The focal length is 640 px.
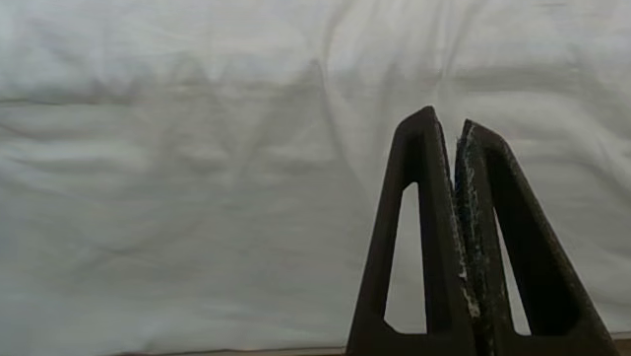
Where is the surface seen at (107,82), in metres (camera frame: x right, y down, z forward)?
(-0.115, -0.054, 0.376)

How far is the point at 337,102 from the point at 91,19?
147mm

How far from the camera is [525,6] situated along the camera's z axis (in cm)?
33.9

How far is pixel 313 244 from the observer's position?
1.361 ft

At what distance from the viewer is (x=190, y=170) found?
394 mm

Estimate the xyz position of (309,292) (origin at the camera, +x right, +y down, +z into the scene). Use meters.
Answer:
(-0.003, 0.078, 0.443)

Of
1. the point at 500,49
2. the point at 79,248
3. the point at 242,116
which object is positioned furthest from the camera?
the point at 79,248

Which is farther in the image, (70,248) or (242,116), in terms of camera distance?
(70,248)

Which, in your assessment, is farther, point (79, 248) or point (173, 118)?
point (79, 248)

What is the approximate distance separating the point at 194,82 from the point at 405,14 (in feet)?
0.404

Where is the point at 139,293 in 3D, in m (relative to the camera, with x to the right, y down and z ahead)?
(-0.119, 0.080, 0.461)

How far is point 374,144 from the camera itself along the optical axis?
1.199 feet

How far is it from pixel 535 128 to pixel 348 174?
112mm

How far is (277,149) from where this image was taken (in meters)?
0.377

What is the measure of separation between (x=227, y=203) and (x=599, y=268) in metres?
0.249

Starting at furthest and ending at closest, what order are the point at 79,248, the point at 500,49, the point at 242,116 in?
the point at 79,248 > the point at 242,116 > the point at 500,49

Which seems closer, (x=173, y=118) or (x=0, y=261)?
(x=173, y=118)

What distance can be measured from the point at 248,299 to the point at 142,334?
85mm

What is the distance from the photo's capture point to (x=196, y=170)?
0.394 metres

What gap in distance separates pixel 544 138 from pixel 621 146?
4.6 cm

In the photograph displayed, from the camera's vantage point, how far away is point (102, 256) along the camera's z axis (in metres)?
0.443

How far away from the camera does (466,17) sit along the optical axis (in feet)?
1.126

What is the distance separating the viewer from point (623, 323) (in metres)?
0.443
